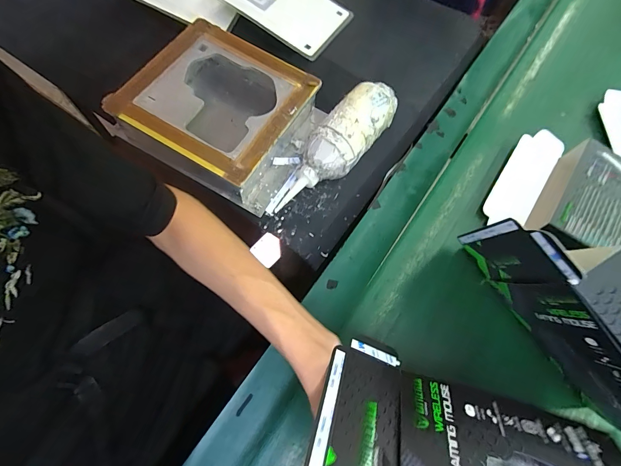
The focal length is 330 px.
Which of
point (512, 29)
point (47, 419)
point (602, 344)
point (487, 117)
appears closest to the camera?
point (602, 344)

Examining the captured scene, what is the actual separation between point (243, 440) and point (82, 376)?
0.220m

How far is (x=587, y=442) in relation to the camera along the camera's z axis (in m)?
0.257

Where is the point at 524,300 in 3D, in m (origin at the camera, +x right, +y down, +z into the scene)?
(0.229, 0.073, 0.351)

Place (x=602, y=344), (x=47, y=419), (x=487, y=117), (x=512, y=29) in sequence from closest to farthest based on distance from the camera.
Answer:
(x=602, y=344) < (x=47, y=419) < (x=487, y=117) < (x=512, y=29)

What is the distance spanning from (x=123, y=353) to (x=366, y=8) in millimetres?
698

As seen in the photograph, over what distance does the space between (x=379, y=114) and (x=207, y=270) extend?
306 millimetres

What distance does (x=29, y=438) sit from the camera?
1.158 feet

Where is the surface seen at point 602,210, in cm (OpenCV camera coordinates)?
(36.5, -2.8, 41.1)

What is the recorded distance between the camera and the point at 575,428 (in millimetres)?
269

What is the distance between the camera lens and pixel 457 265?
0.441 metres

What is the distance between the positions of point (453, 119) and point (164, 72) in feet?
1.389

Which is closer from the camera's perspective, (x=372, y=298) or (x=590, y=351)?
(x=590, y=351)

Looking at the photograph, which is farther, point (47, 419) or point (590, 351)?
point (47, 419)

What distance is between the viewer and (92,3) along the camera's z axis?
1.818 ft

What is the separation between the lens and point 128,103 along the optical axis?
420 millimetres

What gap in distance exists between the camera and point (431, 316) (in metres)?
0.452

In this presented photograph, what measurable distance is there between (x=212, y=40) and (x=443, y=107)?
35.8cm

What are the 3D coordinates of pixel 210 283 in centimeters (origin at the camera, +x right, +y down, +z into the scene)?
(-10.6, 5.4, 35.0)

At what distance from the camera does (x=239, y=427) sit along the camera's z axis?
347mm

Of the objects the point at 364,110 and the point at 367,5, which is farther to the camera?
the point at 367,5

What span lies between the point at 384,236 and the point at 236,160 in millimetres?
213

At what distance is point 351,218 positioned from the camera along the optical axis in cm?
47.7
